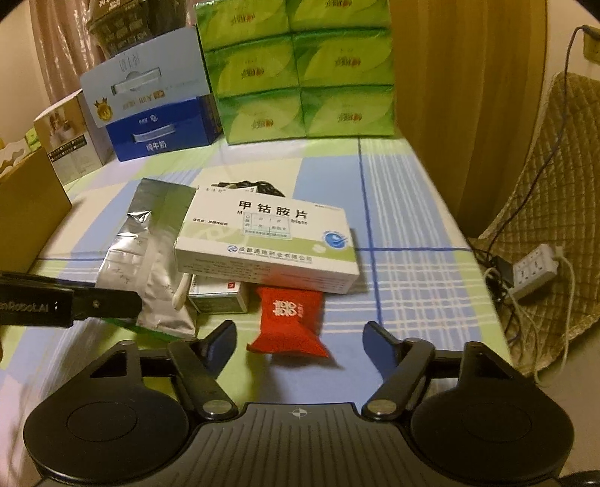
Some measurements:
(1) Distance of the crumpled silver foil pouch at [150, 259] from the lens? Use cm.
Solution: 18.6
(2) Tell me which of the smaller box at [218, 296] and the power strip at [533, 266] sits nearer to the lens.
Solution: smaller box
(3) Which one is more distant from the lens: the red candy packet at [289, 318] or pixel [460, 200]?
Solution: pixel [460, 200]
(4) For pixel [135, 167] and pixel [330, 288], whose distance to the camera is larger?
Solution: pixel [135, 167]
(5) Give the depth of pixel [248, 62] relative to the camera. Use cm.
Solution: 31.8
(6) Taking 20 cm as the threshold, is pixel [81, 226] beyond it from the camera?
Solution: Yes.
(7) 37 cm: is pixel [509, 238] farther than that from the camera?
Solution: Yes.
